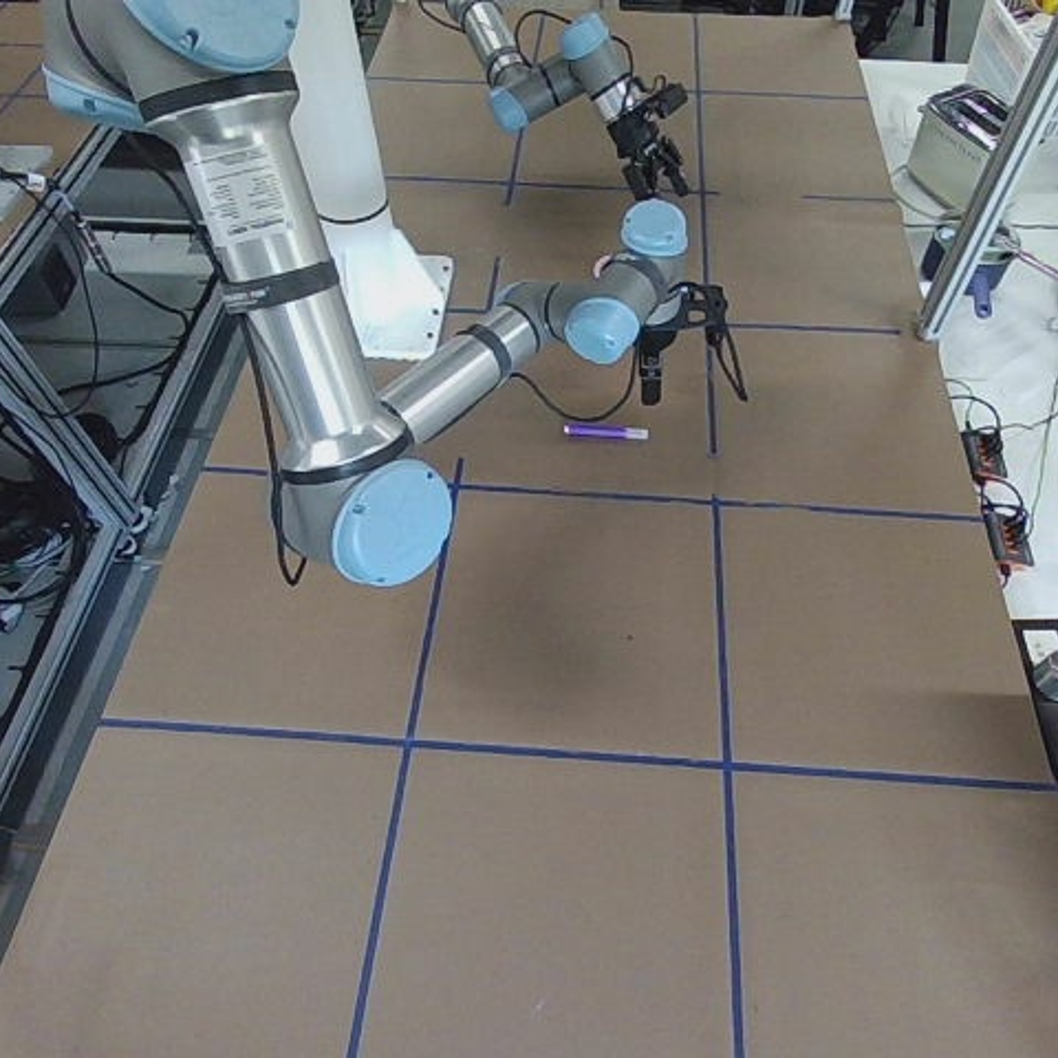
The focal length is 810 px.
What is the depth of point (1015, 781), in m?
0.995
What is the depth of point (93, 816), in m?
0.974
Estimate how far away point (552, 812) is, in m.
0.978
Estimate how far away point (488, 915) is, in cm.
91.0
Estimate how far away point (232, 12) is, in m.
0.547
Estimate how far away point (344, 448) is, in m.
0.691
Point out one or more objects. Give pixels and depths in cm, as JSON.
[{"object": "purple highlighter pen", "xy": [622, 433], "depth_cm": 131.1}, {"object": "silver toaster", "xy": [957, 131], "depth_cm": 174.4}, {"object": "aluminium side frame", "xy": [34, 413], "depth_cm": 174.9}, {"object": "aluminium frame post", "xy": [1012, 177], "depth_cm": 117.0}, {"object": "orange terminal block strip", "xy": [1006, 527], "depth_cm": 129.3}]
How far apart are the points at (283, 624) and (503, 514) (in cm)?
34.8
